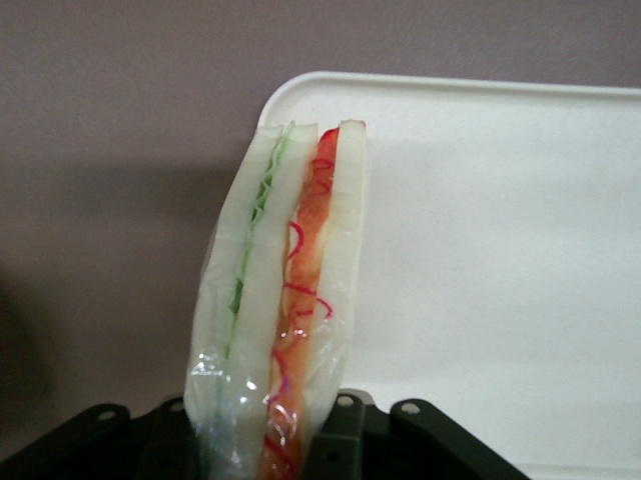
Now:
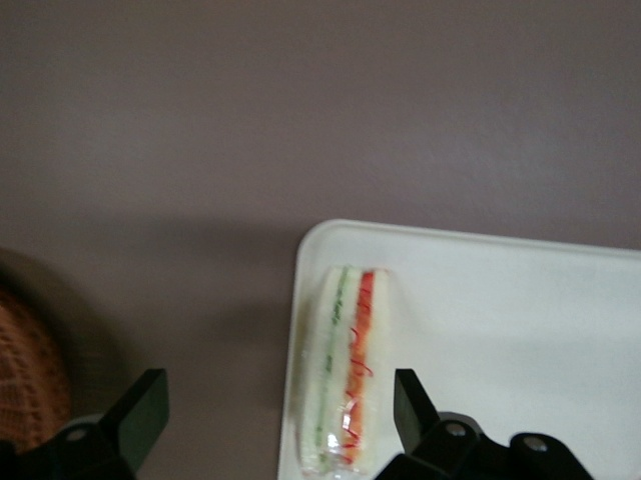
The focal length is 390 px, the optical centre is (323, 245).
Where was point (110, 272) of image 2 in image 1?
out of view
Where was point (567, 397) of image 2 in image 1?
[619, 312]
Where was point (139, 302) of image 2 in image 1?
[25, 233]
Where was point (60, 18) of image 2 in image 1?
out of view
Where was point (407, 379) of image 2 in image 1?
on the gripper
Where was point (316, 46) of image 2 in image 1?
out of view
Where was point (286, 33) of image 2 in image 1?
out of view
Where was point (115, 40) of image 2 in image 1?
out of view
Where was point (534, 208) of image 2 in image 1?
[593, 47]
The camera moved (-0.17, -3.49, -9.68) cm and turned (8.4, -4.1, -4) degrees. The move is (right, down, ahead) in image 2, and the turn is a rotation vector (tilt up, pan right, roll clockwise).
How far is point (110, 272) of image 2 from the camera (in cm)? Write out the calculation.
Same point in image 1: out of view, so can't triangulate
Depth: about 34.5 cm
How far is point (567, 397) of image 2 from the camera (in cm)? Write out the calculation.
Same point in image 1: (619, 312)
Lens distortion: small
With the camera's turn undone = (619, 312) rotated by (-8.4, 4.1, 4) degrees = (672, 403)
Disparity in x = 672 - 567 = 105 px
Pixels from centre = 672 - 323 = 349 px
Depth = (focal length * move right - pixels from centre * move ahead) / disparity = (390 * (-0.17) - 349 * (-9.68)) / 105 = (-66.3 - (-3378.32)) / 105 = 3312.02 / 105 = 31.5 cm
